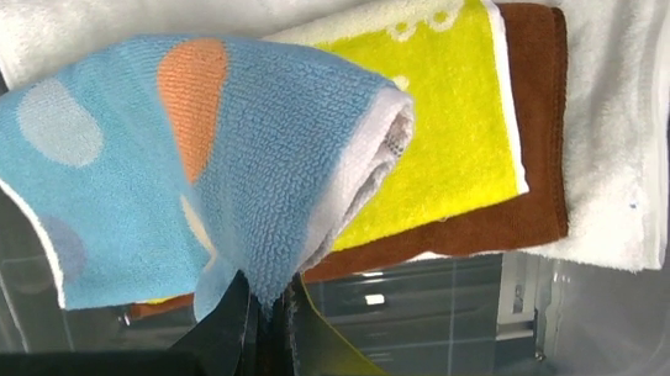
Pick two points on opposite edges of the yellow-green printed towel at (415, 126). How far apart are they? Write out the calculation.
Real span ~ 12.6 cm
Opposite edges: (377, 2), (443, 218)
Apparent span = sqrt((443 - 377)**2 + (218 - 2)**2) = 226 px
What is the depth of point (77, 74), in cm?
21.6
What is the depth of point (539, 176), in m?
0.295
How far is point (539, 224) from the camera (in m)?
0.301
